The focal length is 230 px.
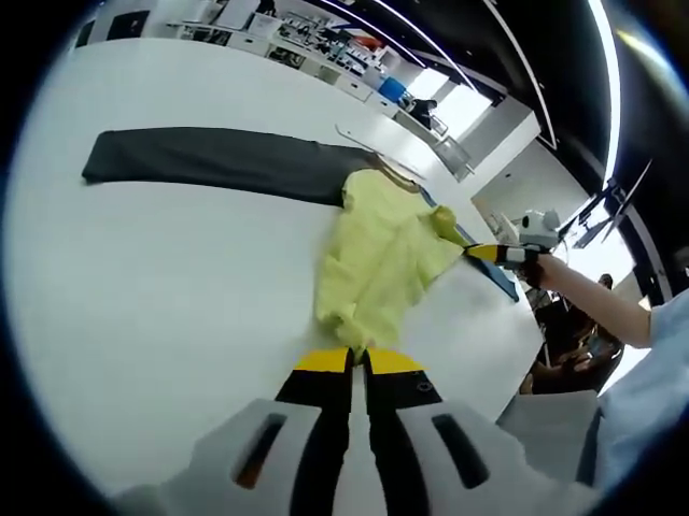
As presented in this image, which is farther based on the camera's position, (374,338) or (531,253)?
(531,253)

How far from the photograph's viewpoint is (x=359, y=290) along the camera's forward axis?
200mm

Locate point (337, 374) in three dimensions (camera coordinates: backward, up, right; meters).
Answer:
(-0.086, -0.052, -0.008)

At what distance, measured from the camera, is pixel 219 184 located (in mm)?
177

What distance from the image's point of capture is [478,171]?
3.68m

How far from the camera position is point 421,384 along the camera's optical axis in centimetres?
7.6

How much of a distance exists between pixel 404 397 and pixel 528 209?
518.0cm

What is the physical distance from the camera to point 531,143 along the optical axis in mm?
3540

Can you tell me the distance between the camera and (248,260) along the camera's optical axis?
0.16 m

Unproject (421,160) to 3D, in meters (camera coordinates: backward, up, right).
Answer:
(-0.731, 0.321, 0.232)

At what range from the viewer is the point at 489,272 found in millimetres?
476

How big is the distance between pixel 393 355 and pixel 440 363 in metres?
0.14

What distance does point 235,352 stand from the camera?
0.11 meters

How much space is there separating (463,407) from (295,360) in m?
0.11

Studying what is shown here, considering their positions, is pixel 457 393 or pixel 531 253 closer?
pixel 457 393

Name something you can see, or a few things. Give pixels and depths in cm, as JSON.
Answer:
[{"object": "yellow hem", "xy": [342, 328], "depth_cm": 15.2}, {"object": "dark grey sleeve", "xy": [215, 161], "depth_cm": 18.6}]

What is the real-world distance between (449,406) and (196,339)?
132mm

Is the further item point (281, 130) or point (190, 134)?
point (281, 130)
